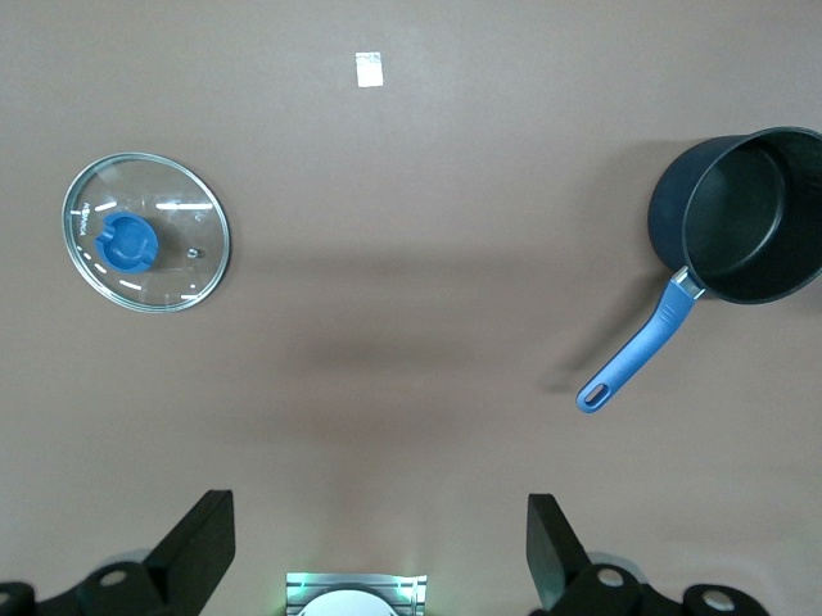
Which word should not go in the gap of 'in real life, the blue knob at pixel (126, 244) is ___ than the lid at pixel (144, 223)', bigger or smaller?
bigger
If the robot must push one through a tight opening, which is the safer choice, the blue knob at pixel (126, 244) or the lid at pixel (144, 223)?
the blue knob
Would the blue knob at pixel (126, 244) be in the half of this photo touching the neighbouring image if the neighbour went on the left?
yes
